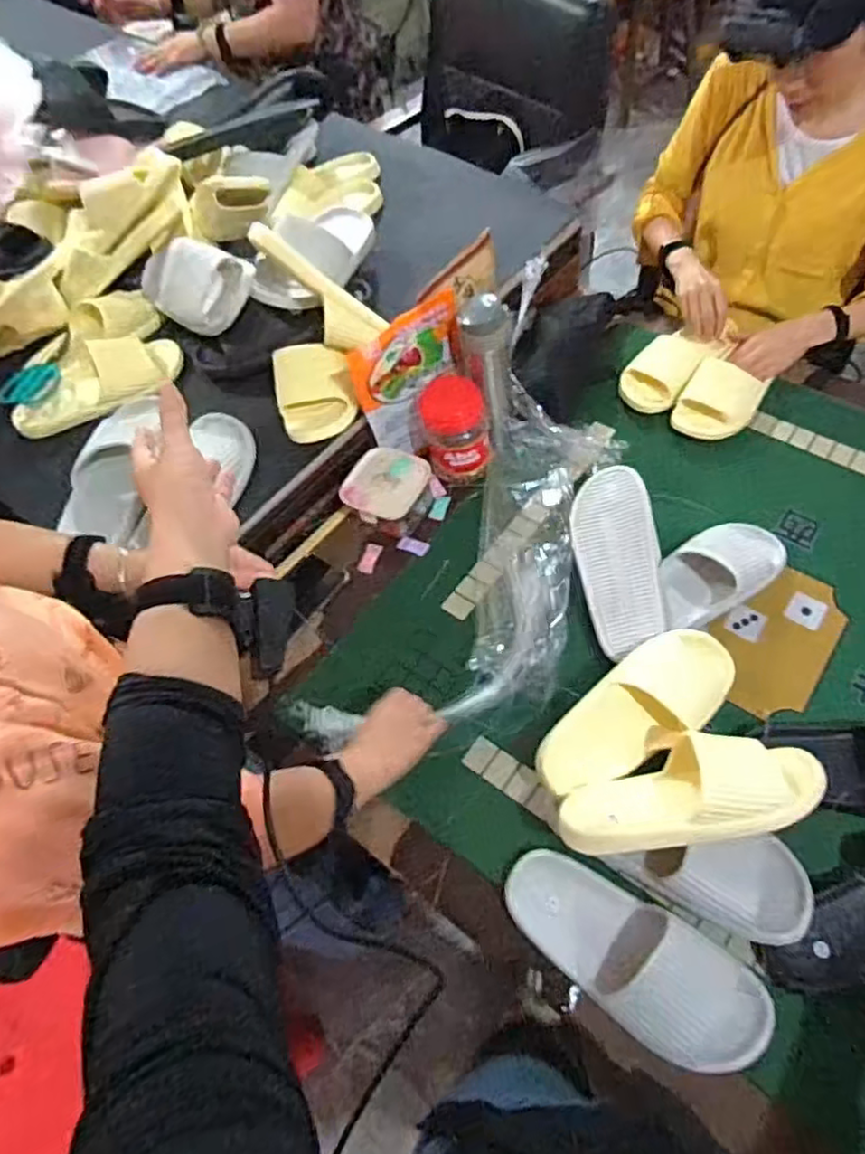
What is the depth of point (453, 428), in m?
0.912
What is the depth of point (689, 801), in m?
0.644
